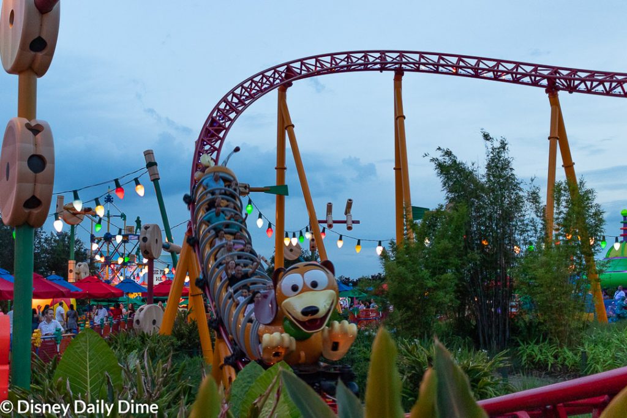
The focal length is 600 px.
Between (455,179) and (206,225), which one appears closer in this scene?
(206,225)

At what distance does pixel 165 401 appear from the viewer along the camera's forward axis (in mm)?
2000

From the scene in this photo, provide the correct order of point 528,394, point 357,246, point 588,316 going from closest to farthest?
point 528,394, point 588,316, point 357,246

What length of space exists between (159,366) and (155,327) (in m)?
7.09

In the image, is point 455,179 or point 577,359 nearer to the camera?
point 577,359

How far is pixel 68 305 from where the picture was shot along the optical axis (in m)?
17.6

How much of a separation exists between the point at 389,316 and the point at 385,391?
7341 millimetres

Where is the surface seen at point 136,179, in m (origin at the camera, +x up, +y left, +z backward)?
(0.56, 3.32, -11.23)

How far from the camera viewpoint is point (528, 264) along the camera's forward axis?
8.09m

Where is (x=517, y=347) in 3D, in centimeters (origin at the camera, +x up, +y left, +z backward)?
(-184, -271, -796)

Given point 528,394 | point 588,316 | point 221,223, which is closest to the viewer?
point 528,394

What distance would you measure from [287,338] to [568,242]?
5399 mm

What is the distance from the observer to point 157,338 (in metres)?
7.12

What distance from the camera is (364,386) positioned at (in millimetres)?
6215

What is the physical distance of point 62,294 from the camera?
33.5 ft

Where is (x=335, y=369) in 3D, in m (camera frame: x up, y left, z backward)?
(-1.35, -0.19, -5.04)

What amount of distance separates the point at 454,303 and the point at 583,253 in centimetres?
206

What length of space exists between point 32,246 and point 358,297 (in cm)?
1923

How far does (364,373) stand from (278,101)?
308 inches

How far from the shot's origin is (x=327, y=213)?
20734 mm

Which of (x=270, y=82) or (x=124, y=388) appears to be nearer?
(x=124, y=388)

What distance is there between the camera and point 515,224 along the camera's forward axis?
8805 mm

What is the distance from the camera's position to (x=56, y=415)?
6.04 ft
